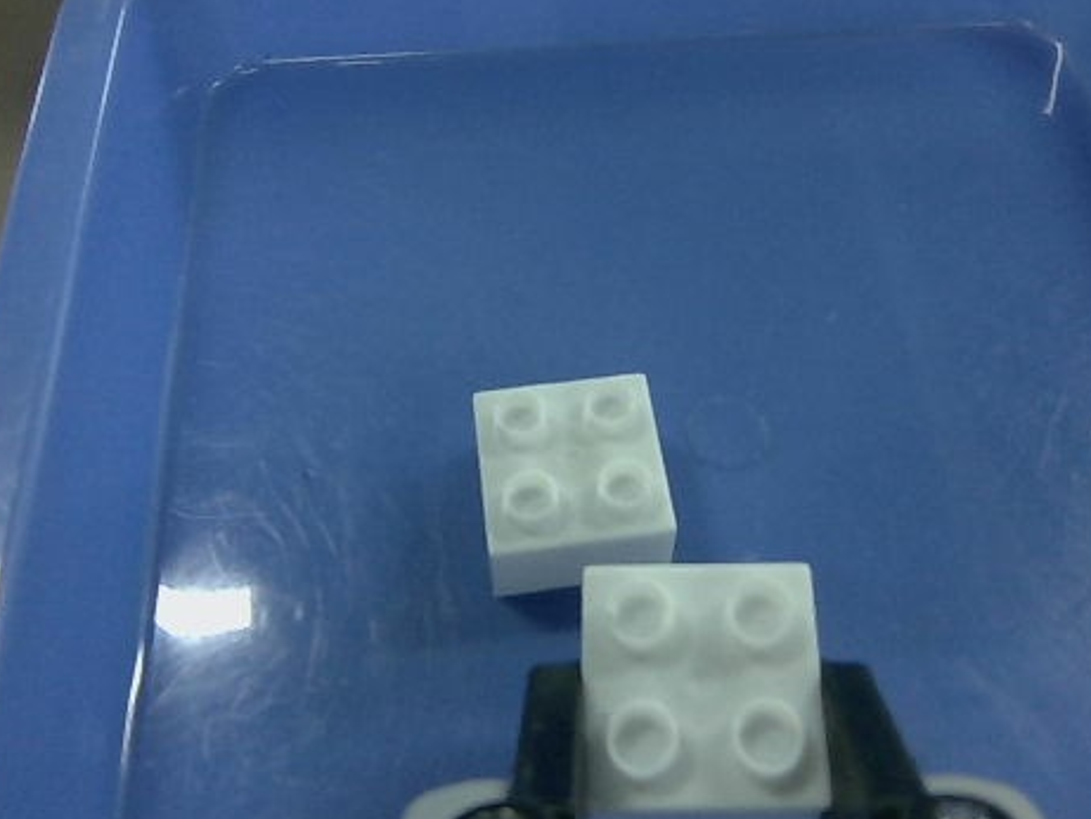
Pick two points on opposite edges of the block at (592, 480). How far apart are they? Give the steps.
Real span ≈ 3.1 cm
Opposite edges: (483, 494), (664, 472)
Apparent span = √((664 − 483)² + (494 − 472)²) = 182 px
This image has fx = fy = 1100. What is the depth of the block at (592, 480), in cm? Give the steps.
Distance from the camera = focal length × real span / apparent span = 1100 × 3.1 / 182 = 18.7 cm
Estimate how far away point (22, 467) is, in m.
0.18
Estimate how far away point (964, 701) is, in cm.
19.1
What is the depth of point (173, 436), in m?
0.21
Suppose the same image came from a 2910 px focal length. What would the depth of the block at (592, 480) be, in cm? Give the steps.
Distance from the camera = focal length × real span / apparent span = 2910 × 3.1 / 182 = 49.6 cm
